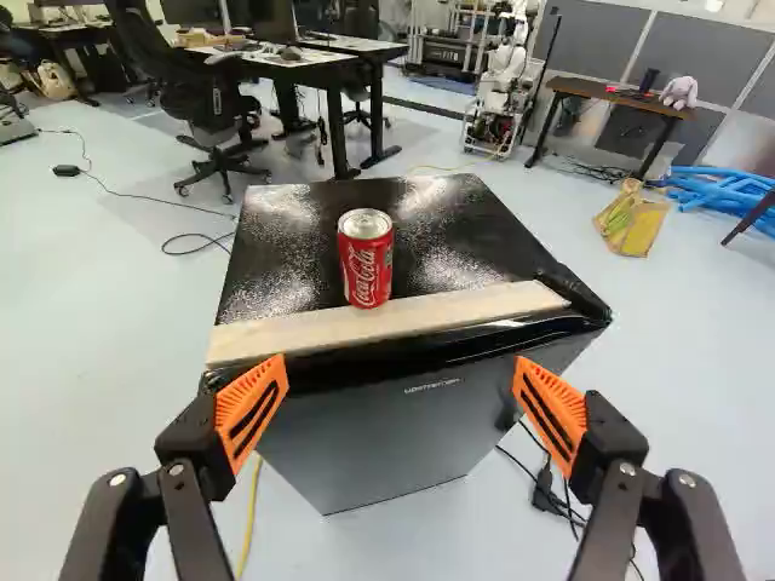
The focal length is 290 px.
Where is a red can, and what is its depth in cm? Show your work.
Pixel: (367, 269)
Opposite edges: (365, 208), (365, 308)
Span in the image = 308 - 208 = 100 px
Physical span ≈ 11.2 cm
Depth = focal length × physical span / span in the image = 290 × 11.2 / 100 = 32.5 cm
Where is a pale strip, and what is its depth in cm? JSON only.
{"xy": [400, 317], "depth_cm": 34.3}
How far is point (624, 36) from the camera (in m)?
2.33
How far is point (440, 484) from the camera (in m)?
0.93
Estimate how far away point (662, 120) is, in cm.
246.0
